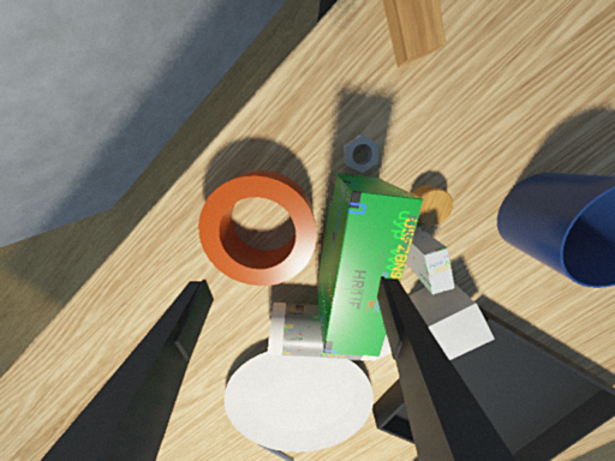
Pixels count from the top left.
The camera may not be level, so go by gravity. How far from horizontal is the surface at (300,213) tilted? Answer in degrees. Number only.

0

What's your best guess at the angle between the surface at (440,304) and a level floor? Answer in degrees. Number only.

90

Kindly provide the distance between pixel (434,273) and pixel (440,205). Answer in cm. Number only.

7

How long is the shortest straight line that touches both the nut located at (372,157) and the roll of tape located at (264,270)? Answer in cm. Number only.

5

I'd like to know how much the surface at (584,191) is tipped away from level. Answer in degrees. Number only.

87

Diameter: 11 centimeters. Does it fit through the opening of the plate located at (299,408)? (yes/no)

Yes

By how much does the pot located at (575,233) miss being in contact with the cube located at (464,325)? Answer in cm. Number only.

7

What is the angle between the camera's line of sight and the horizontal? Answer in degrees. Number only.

70

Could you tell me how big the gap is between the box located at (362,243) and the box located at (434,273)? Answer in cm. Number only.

4

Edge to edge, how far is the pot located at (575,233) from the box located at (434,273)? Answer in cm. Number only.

9

